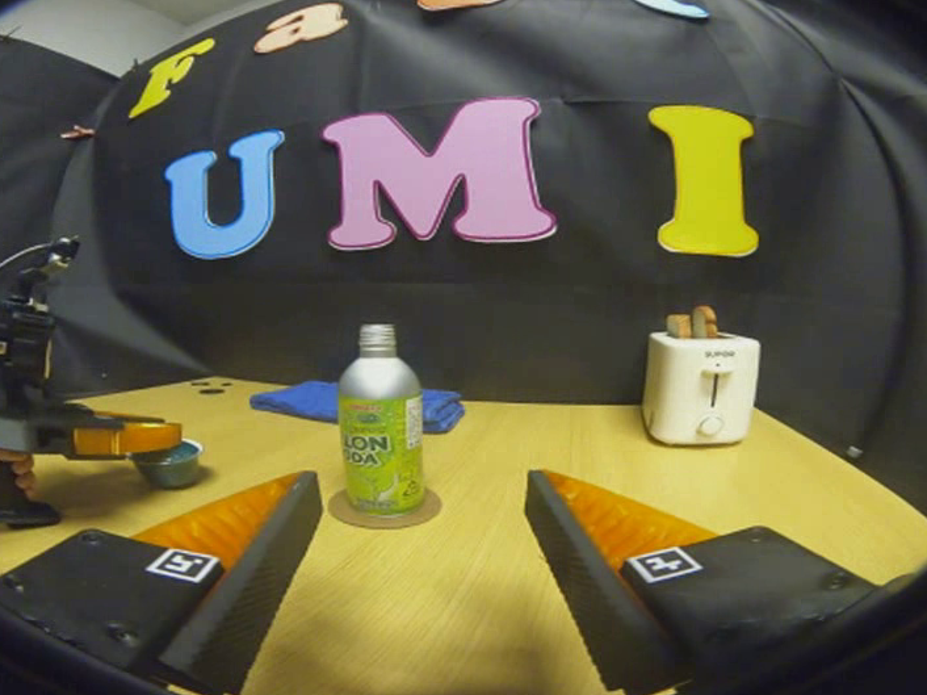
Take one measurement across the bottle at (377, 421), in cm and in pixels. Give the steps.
True size ≈ 6.4 cm
Opposite edges: (338, 423), (423, 419)
Apparent size = √((423 − 338)² + (423 − 419)²) = 85 px
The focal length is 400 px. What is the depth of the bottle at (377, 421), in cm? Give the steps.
Distance = focal length × true size ÷ apparent size = 400 × 6.4 ÷ 85 = 30.1 cm
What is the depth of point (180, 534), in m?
0.085
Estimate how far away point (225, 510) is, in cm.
10.6
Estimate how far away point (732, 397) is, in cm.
36.3
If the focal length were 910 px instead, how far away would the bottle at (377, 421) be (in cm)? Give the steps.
Distance = focal length × true size ÷ apparent size = 910 × 6.4 ÷ 85 = 68.5 cm
